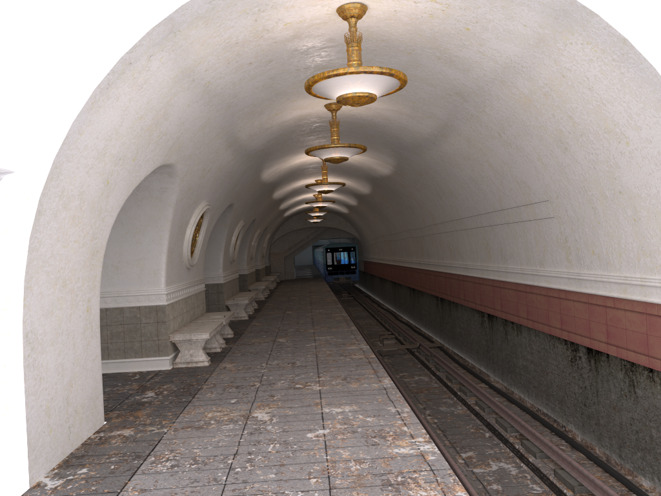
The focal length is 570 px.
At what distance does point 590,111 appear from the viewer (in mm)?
5636

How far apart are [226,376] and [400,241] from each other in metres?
13.0

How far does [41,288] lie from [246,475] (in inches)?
86.5

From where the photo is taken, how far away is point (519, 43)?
18.1 ft

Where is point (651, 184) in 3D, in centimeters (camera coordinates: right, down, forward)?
(302, -60, 538)

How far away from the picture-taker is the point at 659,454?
233 inches

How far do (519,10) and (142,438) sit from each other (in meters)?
5.15

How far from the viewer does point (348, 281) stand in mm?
36609

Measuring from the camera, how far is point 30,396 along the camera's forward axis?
436cm

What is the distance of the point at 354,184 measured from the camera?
1884 cm

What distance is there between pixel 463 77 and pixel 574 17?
7.37 ft

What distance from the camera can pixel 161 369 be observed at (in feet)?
28.2

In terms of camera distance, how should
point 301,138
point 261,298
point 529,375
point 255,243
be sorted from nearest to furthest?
point 529,375 < point 301,138 < point 261,298 < point 255,243

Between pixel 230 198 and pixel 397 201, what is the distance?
20.0 feet

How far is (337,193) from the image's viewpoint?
22754 mm

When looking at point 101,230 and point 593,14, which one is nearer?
point 593,14

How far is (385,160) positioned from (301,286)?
1515 cm

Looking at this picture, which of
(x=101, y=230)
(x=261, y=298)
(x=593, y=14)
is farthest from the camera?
(x=261, y=298)

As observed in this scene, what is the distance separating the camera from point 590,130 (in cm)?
586

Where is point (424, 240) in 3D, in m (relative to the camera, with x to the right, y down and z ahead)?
(2.65, -0.21, 16.16)

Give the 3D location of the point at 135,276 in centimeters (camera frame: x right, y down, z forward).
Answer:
(-294, 42, 861)

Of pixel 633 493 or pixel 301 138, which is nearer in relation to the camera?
pixel 633 493
